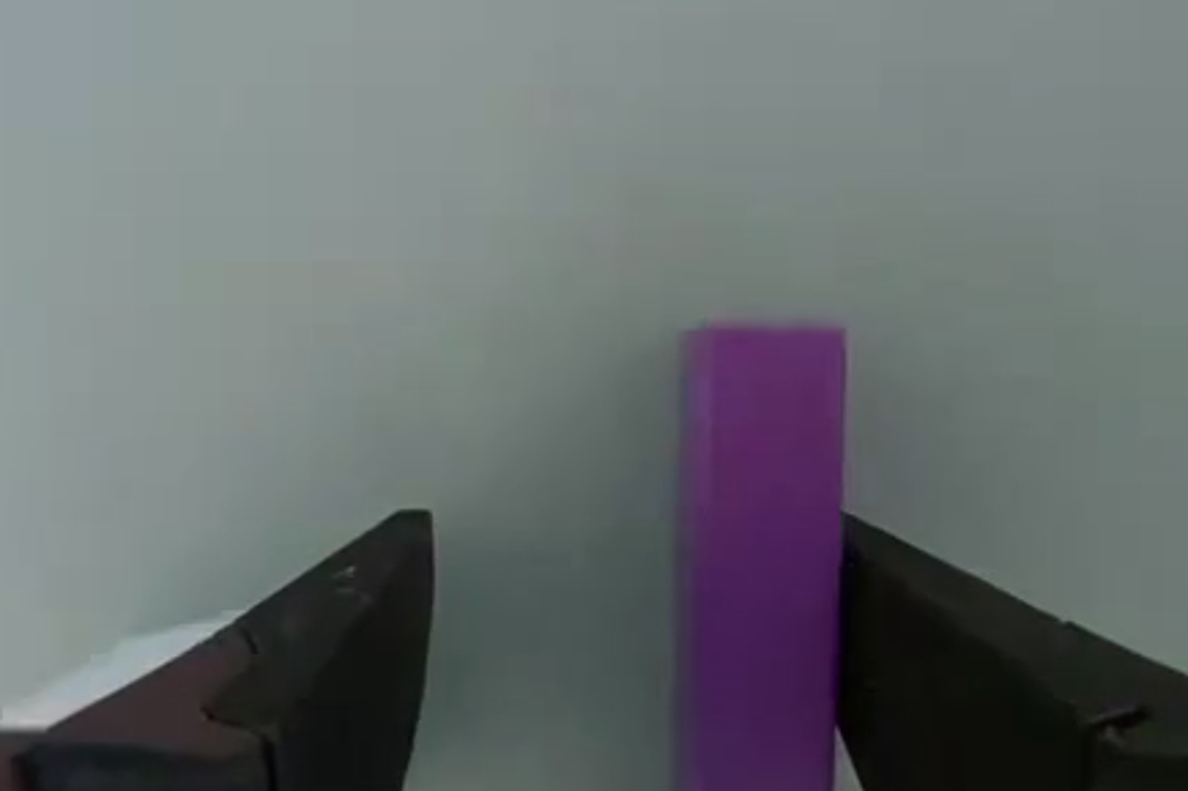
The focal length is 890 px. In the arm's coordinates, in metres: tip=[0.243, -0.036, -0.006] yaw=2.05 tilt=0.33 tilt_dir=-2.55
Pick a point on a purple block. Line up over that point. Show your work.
Purple block: pixel (762, 595)
Going straight down, the gripper lands at: (616, 560)
Gap right in the picture ≈ 0.014 m
Gap up in the picture ≈ 0.001 m
Picture right, in the arm's axes = (cos(yaw), sin(yaw)) = (cos(2.05), sin(2.05)) = (-0.461, 0.887)
Picture up, in the arm's axes = (-sin(yaw), cos(yaw)) = (-0.887, -0.461)
Move = gap right * picture right + gap up * picture up = 0.014 * (-0.461, 0.887) + 0.001 * (-0.887, -0.461) = (-0.007, 0.012) m
Goal = tip + move = (0.243, -0.036) + (-0.007, 0.012) = (0.236, -0.024) m
Distance to move = sqrt((-0.007)^2 + 0.012^2) = 0.014 m
Lined up to begin with (within 0.02 m)? 0.014 < 0.02, so yes
